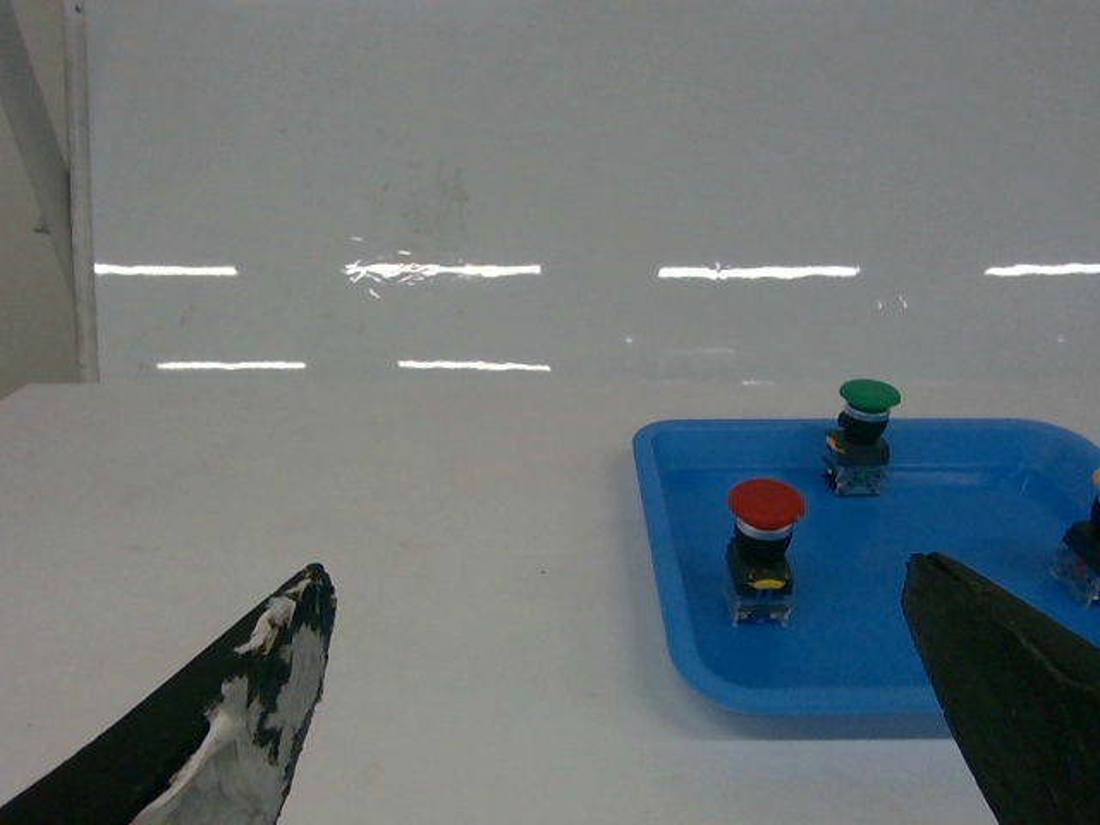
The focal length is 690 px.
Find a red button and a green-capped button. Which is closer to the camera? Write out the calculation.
Red button: at (769, 506), depth ≈ 34.4 cm
Green-capped button: at (872, 396), depth ≈ 45.5 cm
Compare the depths: 34.4 < 45.5
Closer: red button
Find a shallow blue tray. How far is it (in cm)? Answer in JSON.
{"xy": [987, 494], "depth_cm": 48.5}
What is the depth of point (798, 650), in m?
0.359
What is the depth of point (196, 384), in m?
0.659
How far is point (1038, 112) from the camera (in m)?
0.637
